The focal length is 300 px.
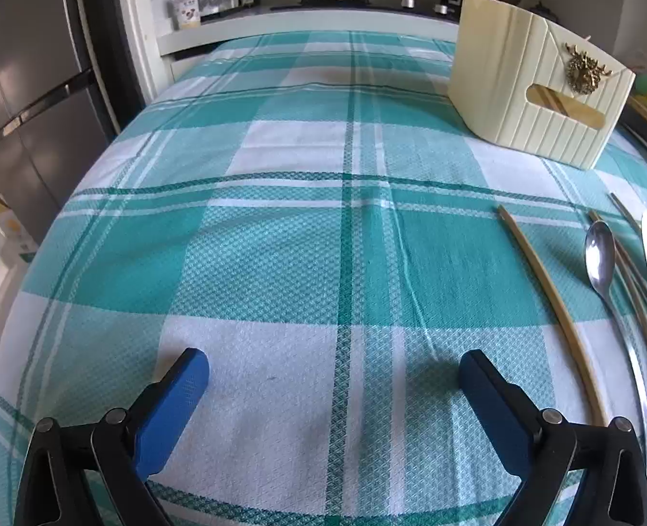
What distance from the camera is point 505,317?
119 millimetres

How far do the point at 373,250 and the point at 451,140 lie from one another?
13.9 cm

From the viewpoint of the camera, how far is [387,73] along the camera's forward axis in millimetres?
310

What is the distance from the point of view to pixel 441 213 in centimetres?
15.9

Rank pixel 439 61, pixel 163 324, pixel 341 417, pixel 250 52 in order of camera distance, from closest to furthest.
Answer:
pixel 341 417 → pixel 163 324 → pixel 439 61 → pixel 250 52

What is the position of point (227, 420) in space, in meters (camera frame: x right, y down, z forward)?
(-0.037, 0.059, 0.096)

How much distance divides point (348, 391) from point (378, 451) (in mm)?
26

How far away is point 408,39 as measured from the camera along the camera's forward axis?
1.487 feet

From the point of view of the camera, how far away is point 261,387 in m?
0.10

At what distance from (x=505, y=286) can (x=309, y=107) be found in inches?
8.48

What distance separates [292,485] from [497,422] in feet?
0.24

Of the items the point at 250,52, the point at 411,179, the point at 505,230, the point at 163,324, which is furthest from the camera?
the point at 250,52

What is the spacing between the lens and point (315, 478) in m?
0.08

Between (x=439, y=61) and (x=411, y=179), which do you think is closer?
(x=411, y=179)

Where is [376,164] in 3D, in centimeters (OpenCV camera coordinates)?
(3.5, -6.5, 18.6)

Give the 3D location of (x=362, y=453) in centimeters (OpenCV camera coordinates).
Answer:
(1.3, 6.7, 8.9)

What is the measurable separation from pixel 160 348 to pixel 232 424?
48mm

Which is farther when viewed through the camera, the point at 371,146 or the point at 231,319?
the point at 371,146

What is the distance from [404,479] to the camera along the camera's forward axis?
0.08 metres

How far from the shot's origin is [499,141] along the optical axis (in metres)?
0.21

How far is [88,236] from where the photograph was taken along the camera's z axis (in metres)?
0.16

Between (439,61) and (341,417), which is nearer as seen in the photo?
(341,417)

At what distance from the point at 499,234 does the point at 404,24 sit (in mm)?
575
